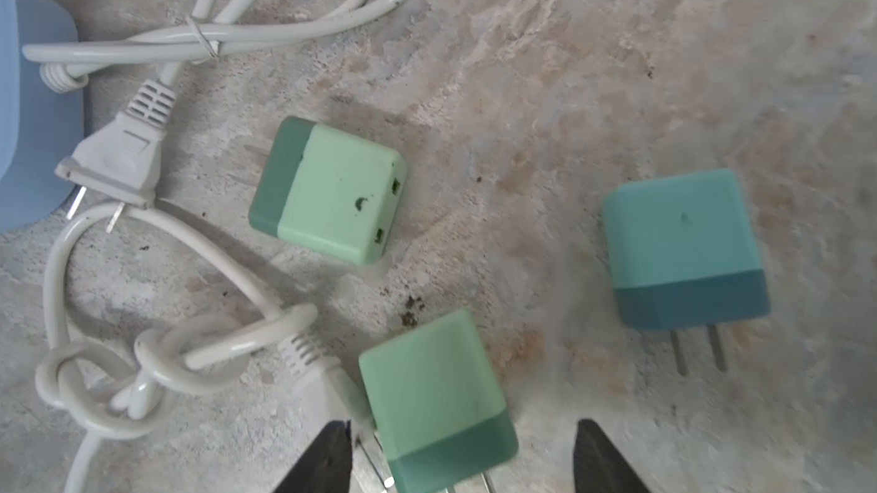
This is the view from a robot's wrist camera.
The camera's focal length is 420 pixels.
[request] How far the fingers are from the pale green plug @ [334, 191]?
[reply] 8.4cm
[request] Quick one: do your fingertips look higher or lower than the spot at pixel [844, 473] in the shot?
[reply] higher
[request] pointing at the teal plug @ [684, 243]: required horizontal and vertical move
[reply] right 7.6cm / up 1.7cm
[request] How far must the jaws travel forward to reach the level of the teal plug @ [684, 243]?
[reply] 5.2cm
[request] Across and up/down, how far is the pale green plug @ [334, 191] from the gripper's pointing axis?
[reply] left 3.8cm / up 2.6cm
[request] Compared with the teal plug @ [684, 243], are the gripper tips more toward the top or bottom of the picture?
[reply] bottom
